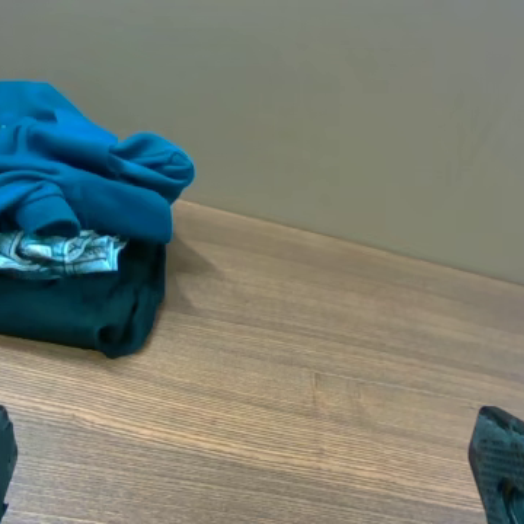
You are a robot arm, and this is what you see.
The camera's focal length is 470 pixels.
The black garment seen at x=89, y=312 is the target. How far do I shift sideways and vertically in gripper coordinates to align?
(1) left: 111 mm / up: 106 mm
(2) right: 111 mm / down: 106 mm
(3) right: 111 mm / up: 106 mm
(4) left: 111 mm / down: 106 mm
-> 4
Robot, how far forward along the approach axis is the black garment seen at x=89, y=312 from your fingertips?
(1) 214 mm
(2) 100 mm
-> 1
